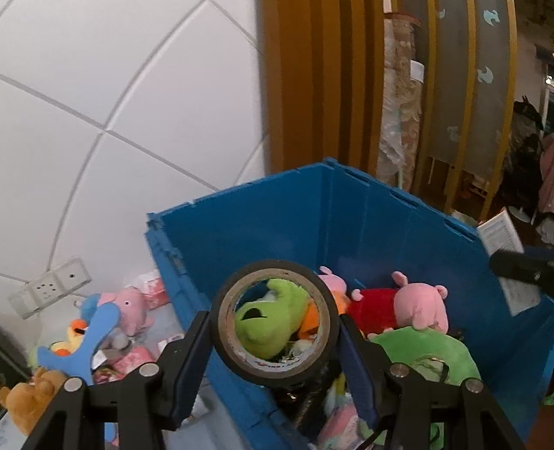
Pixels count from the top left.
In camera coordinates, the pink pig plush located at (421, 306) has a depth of 38.3 centimetres.
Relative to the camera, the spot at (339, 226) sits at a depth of 61.4 centimetres.
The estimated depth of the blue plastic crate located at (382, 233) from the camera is 51.4 centimetres.
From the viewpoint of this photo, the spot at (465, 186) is 263.5 centimetres away.
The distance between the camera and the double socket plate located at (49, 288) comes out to 49.8 centimetres.
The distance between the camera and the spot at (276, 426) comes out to 15.7 centimetres.
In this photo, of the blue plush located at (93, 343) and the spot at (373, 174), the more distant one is the spot at (373, 174).
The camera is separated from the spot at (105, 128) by 49.7 centimetres.
